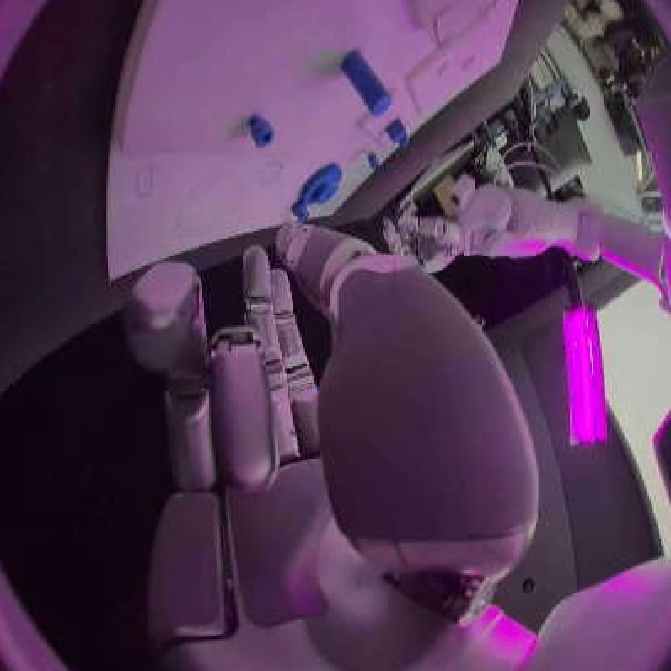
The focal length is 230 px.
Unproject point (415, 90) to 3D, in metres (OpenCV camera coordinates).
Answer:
(0.090, -0.222, 0.188)

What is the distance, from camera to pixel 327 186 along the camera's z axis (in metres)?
0.268

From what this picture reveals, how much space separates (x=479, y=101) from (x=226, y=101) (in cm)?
51.9

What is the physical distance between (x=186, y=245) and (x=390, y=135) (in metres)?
0.258

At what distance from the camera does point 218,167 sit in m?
0.139

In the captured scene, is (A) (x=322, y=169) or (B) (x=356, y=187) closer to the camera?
(A) (x=322, y=169)

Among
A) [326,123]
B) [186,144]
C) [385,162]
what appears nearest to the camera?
[186,144]

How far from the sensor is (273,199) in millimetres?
242

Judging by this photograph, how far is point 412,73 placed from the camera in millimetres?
160

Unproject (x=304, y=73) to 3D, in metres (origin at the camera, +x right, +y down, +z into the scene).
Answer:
(-0.022, -0.136, 0.108)

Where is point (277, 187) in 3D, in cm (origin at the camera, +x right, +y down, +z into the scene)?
(-6.5, -12.9, 22.4)

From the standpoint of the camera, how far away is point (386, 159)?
14.23 inches

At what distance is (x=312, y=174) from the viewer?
24.8 centimetres

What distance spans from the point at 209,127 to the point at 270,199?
0.458 feet

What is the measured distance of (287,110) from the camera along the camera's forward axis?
0.132 m

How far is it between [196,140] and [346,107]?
136 millimetres

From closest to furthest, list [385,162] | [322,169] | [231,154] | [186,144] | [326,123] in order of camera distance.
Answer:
[186,144], [231,154], [326,123], [322,169], [385,162]

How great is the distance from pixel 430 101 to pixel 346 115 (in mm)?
159

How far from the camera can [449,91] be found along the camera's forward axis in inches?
8.82

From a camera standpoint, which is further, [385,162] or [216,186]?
[385,162]

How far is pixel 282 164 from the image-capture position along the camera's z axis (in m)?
0.192

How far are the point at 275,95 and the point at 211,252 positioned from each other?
0.675ft

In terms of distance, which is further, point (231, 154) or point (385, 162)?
point (385, 162)
